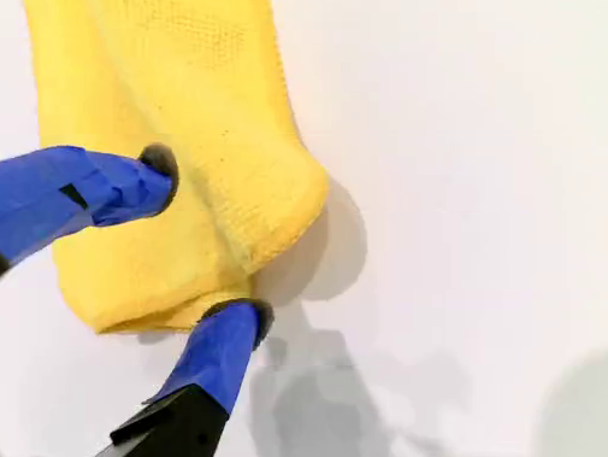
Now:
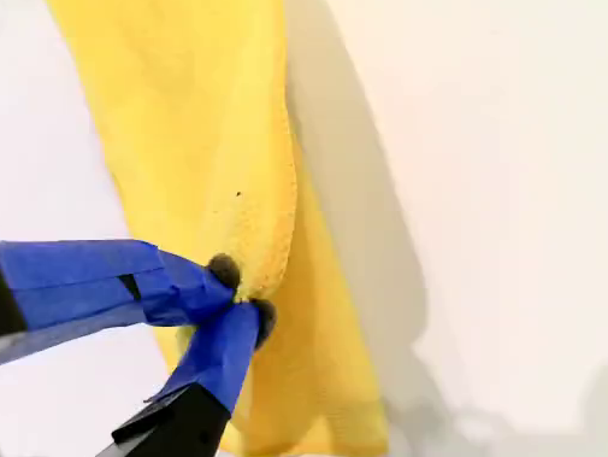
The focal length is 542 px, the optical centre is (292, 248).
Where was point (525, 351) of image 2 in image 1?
[435, 236]
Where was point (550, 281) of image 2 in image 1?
[473, 149]
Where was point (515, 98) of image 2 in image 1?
out of view
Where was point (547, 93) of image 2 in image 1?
out of view
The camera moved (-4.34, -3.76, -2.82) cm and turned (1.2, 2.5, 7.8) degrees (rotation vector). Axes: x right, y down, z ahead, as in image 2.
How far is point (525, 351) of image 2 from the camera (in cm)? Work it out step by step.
Match in image 1: (435, 236)
Lens distortion: small
Without the rotation = (435, 236) rotated by (-1.2, -2.5, -7.8) degrees = (408, 230)
Disparity in y = 230 - 351 = -121 px
Pixels from centre = 230 - 248 = -18 px
Depth = (focal length * move down - pixels from centre * move ahead) / disparity = (542 * (-3.76) - (-18) * (-2.82)) / (-121) = (-2037.92 - 50.76) / (-121) = -2088.68 / (-121) = 17.3 cm
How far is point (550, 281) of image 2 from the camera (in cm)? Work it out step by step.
Match in image 1: (473, 149)
Lens distortion: small
Without the rotation = (473, 149) rotated by (-1.2, -2.5, -7.8) degrees = (432, 140)
Disparity in y = 140 - 281 = -141 px
Pixels from centre = 140 - 248 = -108 px
Depth = (focal length * move down - pixels from centre * move ahead) / disparity = (542 * (-3.76) - (-108) * (-2.82)) / (-141) = (-2037.92 - 304.56) / (-141) = -2342.48 / (-141) = 16.6 cm
